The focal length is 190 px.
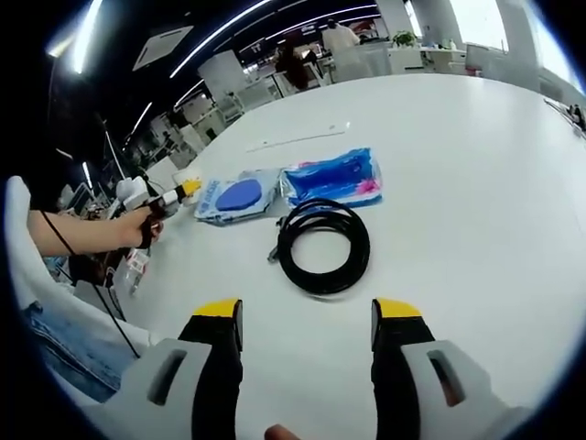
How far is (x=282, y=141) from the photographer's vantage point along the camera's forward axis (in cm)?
46.6

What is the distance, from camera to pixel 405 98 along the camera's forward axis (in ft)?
1.35

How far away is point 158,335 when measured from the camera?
0.20 metres

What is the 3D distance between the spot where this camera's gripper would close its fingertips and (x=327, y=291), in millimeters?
46

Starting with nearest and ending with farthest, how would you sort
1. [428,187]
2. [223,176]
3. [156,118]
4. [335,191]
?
[428,187], [335,191], [223,176], [156,118]

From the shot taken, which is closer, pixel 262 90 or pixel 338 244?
pixel 338 244

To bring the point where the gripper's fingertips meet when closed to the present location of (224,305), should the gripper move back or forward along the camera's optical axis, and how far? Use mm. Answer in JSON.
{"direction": "back", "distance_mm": 37}

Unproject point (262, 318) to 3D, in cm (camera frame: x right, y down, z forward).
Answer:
(-4.2, 11.1, 18.3)

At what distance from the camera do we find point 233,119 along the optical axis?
350.5 centimetres

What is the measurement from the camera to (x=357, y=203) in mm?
238

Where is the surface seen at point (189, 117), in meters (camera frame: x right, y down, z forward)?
(-2.894, -2.507, 3.929)

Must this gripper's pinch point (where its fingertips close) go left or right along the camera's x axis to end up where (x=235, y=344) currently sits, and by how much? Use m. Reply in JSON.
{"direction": "left", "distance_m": 0.043}

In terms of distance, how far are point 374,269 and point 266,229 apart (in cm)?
15.8

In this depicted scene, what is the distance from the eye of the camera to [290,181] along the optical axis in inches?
11.15

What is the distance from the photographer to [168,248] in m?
0.36

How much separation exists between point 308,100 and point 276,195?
57.8 centimetres

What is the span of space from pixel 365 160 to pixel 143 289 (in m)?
0.51

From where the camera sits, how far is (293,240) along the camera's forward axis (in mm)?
235

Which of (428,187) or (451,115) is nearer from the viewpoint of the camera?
(428,187)

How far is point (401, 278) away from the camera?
0.16 m

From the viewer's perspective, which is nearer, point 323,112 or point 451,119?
point 451,119

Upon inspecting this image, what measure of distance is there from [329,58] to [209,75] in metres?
3.55

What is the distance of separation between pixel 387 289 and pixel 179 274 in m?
0.33

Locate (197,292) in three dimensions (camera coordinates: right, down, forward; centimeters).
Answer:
(-15.5, 11.6, 24.0)

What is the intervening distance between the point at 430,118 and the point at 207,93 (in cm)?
567.3

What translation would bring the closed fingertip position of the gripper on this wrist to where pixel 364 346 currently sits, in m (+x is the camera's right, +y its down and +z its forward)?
(0.042, 0.056, 0.003)

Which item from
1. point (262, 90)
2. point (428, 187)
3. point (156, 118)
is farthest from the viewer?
point (156, 118)
